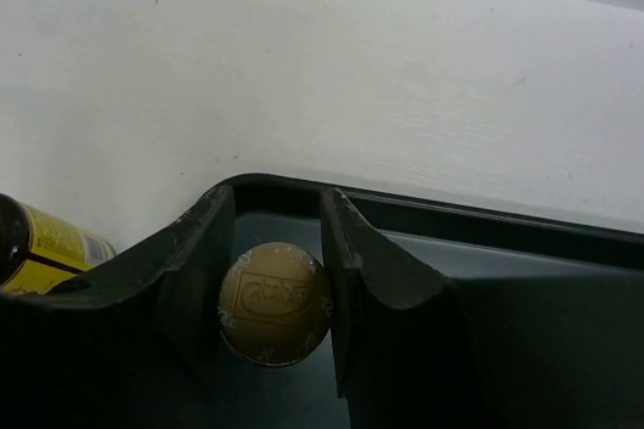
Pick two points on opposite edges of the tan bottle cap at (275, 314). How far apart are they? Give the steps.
Real span ≈ 2.7 cm
Edges: (275, 243), (275, 366)
Apparent span = 366 - 243 = 123 px
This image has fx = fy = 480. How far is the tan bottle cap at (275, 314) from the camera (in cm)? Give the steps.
Distance from the camera = focal length * real span / apparent span = 480 * 2.7 / 123 = 10.5 cm
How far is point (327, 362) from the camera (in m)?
0.248
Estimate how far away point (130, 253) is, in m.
0.093
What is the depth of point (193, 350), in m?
0.092
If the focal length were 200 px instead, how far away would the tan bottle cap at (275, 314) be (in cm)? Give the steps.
Distance from the camera = focal length * real span / apparent span = 200 * 2.7 / 123 = 4.4 cm
